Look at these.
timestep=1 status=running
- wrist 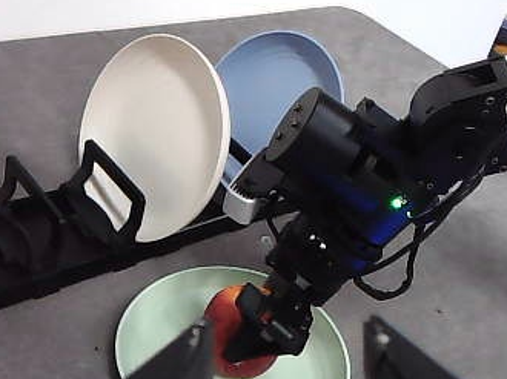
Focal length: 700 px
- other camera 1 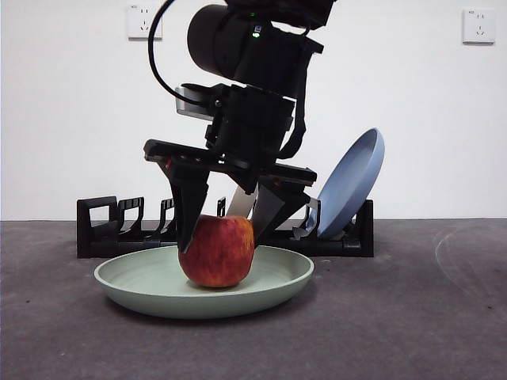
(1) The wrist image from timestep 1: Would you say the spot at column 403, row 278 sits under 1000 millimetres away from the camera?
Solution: Yep
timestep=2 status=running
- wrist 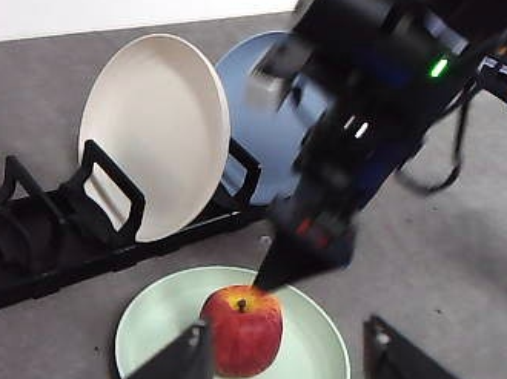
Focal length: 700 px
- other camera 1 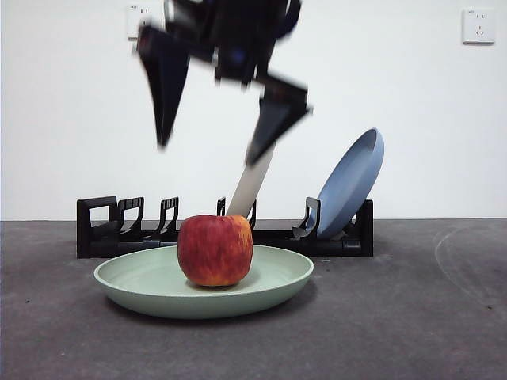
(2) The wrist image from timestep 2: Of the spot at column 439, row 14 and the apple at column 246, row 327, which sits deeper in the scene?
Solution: The apple at column 246, row 327
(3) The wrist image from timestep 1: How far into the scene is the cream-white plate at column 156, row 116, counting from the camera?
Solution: 704 millimetres
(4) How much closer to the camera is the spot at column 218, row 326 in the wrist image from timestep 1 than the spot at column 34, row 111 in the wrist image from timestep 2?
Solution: 284 millimetres
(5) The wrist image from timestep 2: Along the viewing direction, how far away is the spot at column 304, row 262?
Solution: 481 millimetres
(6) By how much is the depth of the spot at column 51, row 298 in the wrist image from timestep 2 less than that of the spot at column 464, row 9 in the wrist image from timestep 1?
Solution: 990 millimetres
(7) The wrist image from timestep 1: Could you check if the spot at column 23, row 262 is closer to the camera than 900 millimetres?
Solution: Yep
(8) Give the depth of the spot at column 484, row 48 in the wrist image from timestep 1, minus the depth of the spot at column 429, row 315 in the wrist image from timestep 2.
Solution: 1078 millimetres
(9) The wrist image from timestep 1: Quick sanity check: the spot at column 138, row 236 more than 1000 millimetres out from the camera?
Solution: Nope
